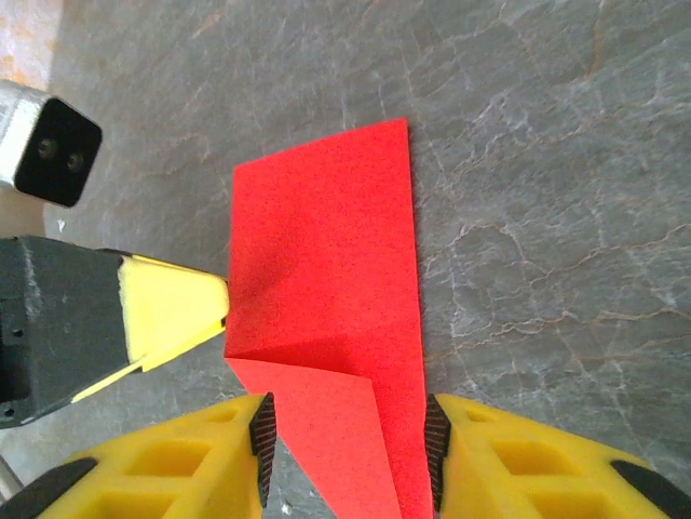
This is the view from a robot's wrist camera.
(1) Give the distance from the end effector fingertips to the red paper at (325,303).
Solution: about 8.8 centimetres
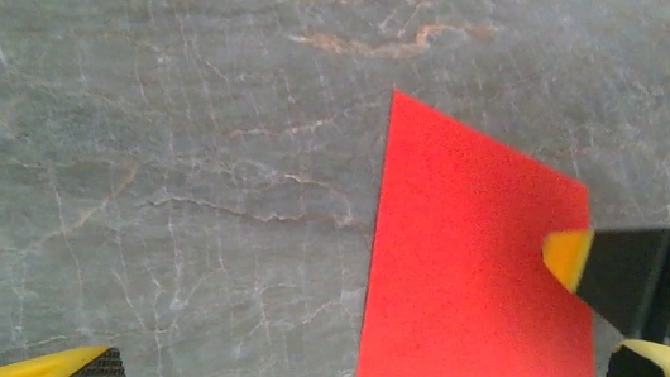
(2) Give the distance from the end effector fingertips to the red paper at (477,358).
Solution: about 21.2 centimetres
